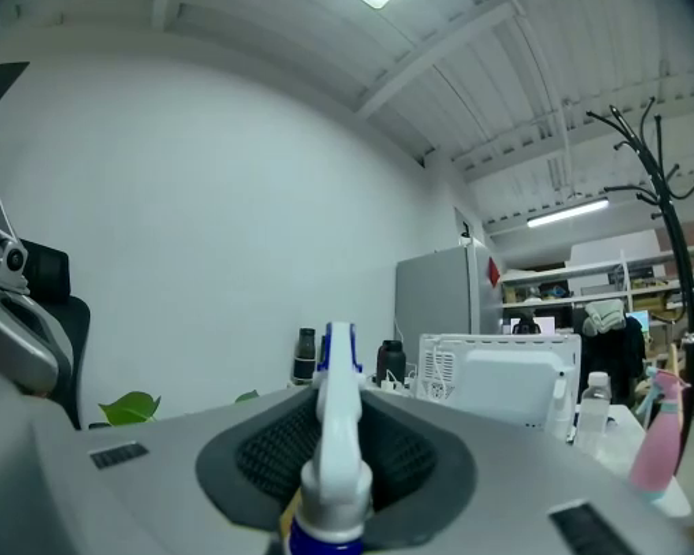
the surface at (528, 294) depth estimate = 2.716 m
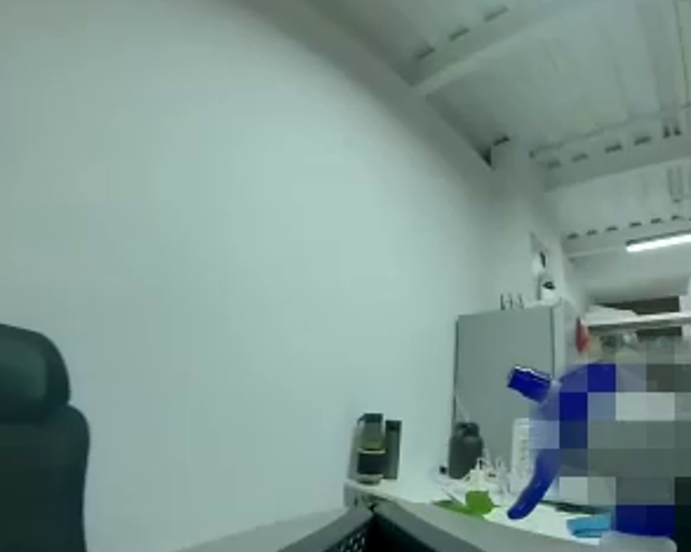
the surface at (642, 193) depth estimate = 2.637 m
